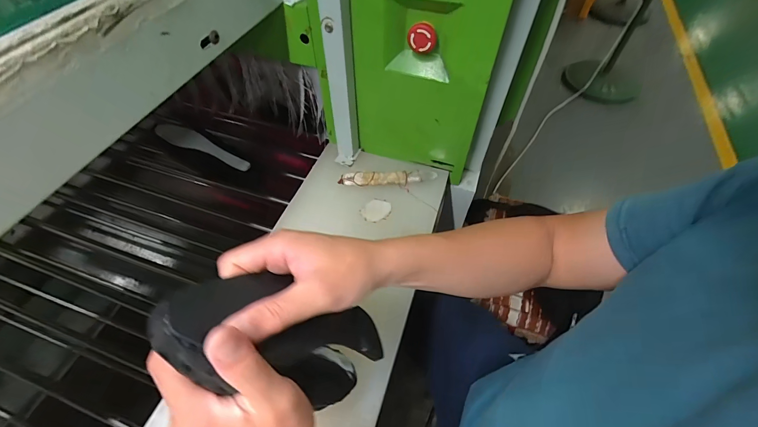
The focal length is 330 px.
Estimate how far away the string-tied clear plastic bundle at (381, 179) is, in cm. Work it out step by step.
Endpoints: (339, 178), (435, 178)
True span ≈ 16.6 cm
Span in pixels = 435 − 339 = 96 px
Depth = focal length × true span / span in pixels = 330 × 16.6 / 96 = 57.1 cm
